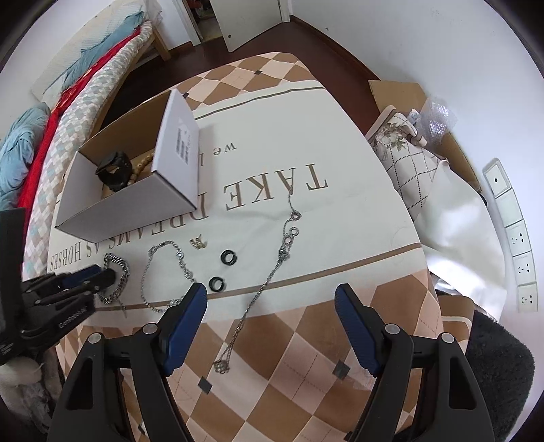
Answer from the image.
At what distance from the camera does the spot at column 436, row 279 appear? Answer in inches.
about 15.9 inches
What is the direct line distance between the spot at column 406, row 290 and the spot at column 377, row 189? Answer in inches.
about 3.8 inches
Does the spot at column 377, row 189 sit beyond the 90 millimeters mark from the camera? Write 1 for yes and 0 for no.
1
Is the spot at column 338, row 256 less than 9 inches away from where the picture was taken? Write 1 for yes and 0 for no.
1
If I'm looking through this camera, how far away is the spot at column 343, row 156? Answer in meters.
about 0.191 meters
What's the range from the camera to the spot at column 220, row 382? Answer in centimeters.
about 14.6 centimeters
